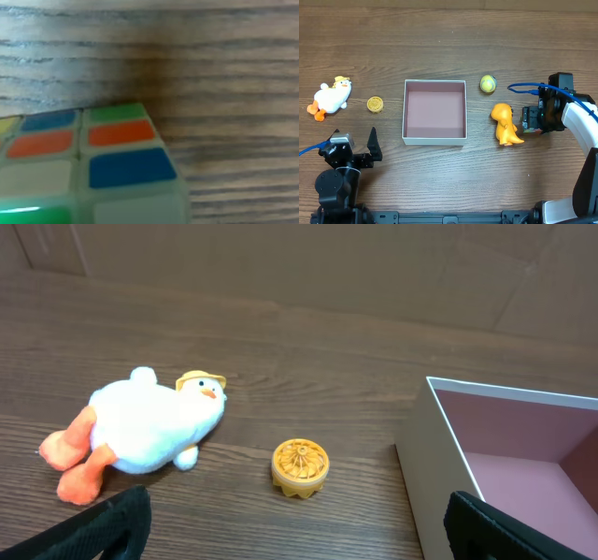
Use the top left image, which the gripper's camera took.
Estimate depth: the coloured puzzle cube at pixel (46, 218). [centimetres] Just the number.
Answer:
6
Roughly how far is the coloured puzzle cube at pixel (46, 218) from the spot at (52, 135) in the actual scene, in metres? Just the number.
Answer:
0.03
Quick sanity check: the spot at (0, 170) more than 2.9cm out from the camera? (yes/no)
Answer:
yes
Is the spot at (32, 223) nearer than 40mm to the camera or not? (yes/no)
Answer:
no
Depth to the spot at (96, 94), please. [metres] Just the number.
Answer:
0.11
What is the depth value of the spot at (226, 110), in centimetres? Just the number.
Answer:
12
